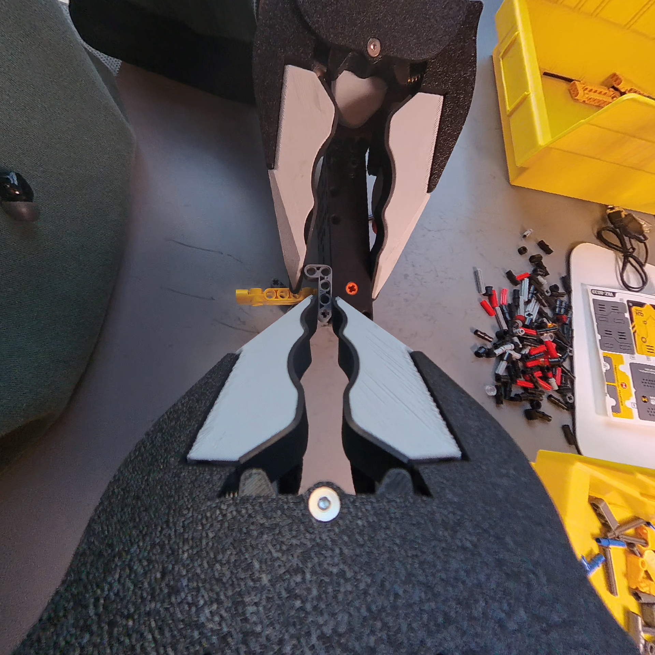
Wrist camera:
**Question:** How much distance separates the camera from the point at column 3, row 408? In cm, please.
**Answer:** About 12.4 cm

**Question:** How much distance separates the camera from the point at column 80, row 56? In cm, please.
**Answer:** About 16.2 cm

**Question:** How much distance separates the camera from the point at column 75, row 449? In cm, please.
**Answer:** About 16.4 cm

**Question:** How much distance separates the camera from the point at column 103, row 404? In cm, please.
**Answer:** About 17.2 cm

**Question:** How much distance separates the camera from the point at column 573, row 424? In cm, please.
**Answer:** About 24.1 cm

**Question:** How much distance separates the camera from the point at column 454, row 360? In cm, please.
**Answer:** About 23.1 cm

